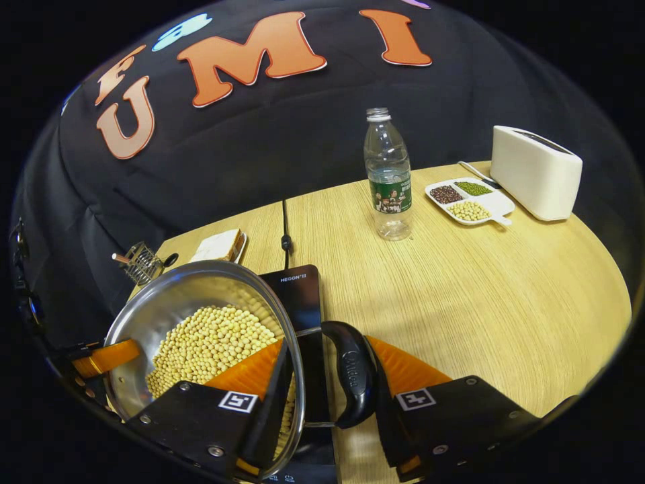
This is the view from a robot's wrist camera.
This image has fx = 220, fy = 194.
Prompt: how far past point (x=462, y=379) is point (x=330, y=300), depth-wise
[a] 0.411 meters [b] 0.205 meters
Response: b

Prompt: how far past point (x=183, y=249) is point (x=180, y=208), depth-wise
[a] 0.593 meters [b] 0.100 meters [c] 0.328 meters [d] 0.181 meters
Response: b

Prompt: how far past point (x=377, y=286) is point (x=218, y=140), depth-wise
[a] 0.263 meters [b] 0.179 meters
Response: b

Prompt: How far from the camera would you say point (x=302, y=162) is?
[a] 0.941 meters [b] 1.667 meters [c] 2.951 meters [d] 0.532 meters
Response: d

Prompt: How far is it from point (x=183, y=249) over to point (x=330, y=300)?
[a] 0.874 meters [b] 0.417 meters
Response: b

